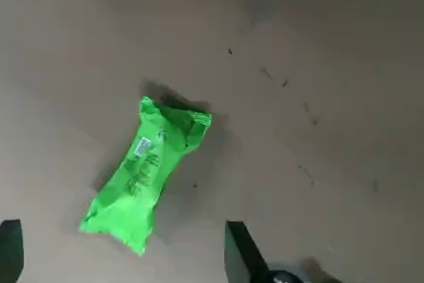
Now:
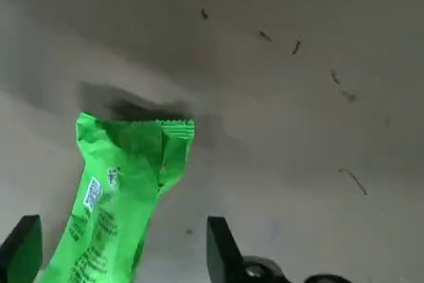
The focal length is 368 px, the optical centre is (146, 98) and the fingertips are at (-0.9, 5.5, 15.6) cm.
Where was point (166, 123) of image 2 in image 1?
[194, 113]
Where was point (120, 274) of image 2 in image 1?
[155, 190]
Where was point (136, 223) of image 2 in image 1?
[170, 163]
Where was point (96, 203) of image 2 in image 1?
[144, 151]
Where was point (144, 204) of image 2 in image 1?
[176, 153]
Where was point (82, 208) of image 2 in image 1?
[133, 155]
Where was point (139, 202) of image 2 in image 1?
[174, 151]
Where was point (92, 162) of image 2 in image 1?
[147, 124]
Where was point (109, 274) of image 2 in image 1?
[149, 187]
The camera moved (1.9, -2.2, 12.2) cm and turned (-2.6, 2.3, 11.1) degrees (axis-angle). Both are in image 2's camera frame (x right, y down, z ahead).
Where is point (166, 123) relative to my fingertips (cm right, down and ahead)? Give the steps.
In image 1: (194, 113)
Lens distortion: small
Corrected for the turn = (194, 113) rotated by (2.6, -2.3, -11.1) degrees = (179, 88)
Shift in y = 88 − 123 = -35 px
Pixels from centre = 88 − 98 = -10 px
Depth = (focal length × move down − pixels from centre × move ahead) / shift = (368 × (-2.2) − (-10) × 12.2) / (-35) = (-809.6 − (-122)) / (-35) = -687.6 / (-35) = 19.6 cm
Right of the camera = (x − centre x) × depth / focal length = (166 − 146) × 19.6 / 368 = 1.1 cm
Down from the camera = (y − centre y) × depth / focal length = (123 − 98) × 19.6 / 368 = 1.3 cm
Offset = (right, down, depth) − fingertips = (1.1, 1.3, 19.6) − (-0.9, 5.5, 15.6) = (2.0, -4.2, 4.0) cm
Between the fingers? no
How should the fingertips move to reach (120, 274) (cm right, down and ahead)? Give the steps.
In image 1: (155, 190)
Lens distortion: small
Corrected for the turn = (155, 190) rotated by (2.6, -2.3, -11.1) degrees = (156, 170)
Shift in y = 170 − 274 = -104 px
Pixels from centre = 170 − 98 = 72 px
Depth = (focal length × move down − pixels from centre × move ahead) / shift = (368 × (-2.2) − 72 × 12.2) / (-104) = (-809.6 − 878.4) / (-104) = -1688 / (-104) = 16.2 cm
Right of the camera ≈ -1.1 cm
Down from the camera ≈ 7.9 cm
Offset = (right, down, depth) − fingertips = (-1.1, 7.9, 16.2) − (-0.9, 5.5, 15.6) = (-0.2, 2.4, 0.6) cm
Between the fingers? no
